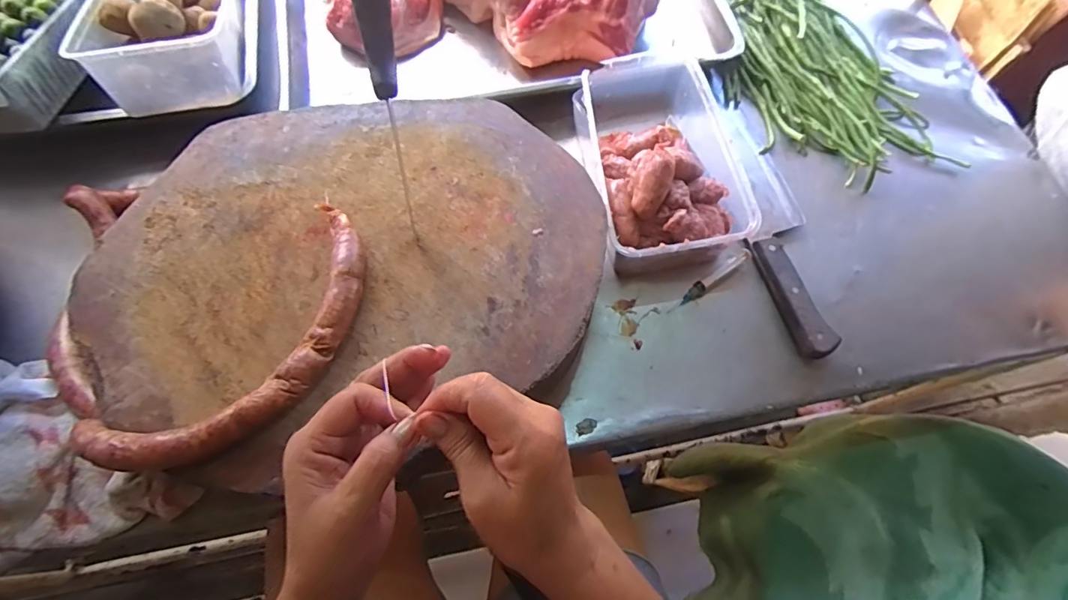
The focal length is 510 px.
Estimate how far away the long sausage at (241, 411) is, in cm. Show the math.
Opposite edges: (53, 327), (350, 327)
Physical size ≈ 27.8 cm
Size in the image = 350 − 53 = 297 px
Distance from the camera = focal length × physical size ÷ size in the image = 510 × 27.8 ÷ 297 = 47.7 cm
